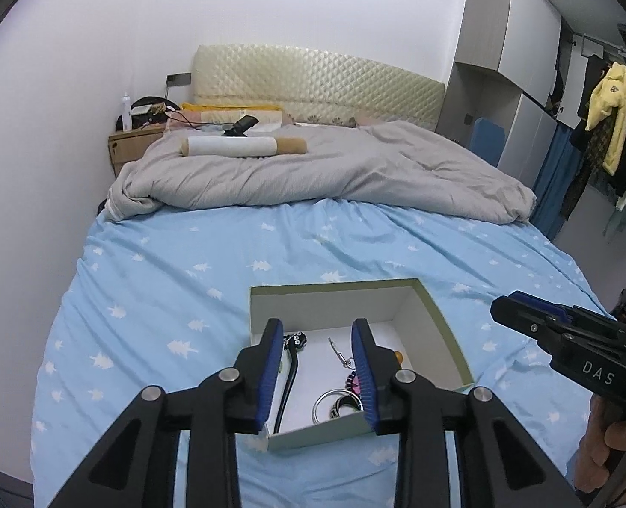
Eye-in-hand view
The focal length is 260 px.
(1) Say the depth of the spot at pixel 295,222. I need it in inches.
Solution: 24.1
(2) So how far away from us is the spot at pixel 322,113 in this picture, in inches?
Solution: 60.0
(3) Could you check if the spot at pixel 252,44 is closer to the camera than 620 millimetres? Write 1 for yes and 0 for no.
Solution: 0
